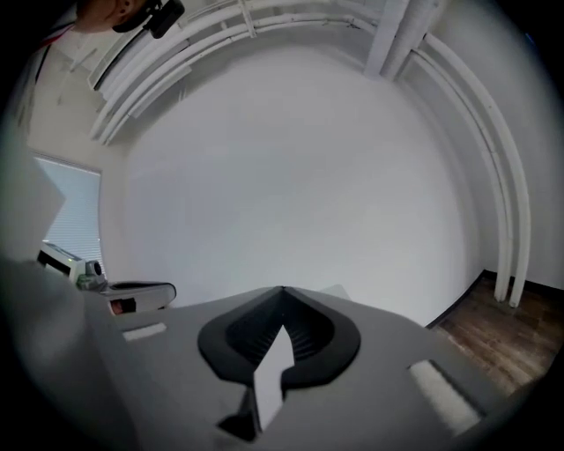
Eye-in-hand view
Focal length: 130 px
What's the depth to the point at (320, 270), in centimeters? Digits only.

61.4

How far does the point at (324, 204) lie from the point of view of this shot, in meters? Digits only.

0.622

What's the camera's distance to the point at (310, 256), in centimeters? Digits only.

62.2

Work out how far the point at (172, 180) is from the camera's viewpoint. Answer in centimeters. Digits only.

74.8

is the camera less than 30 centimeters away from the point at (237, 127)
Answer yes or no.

No

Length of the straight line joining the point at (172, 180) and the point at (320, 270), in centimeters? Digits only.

112.0

